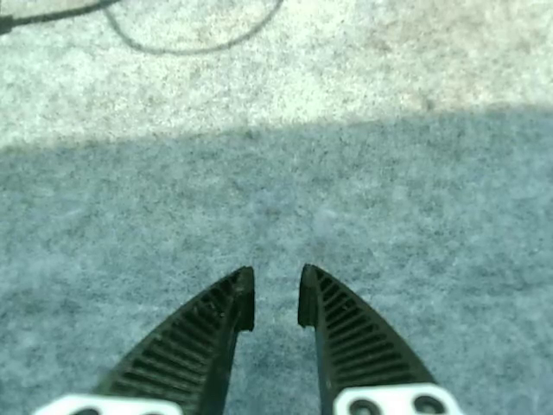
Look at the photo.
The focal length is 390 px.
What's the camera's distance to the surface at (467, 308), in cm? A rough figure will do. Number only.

14

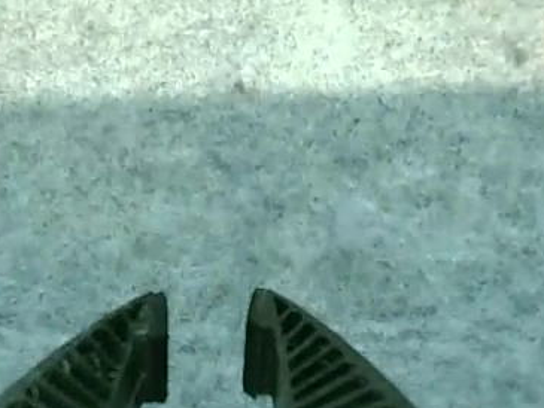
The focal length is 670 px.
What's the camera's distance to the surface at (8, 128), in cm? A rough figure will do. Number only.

18

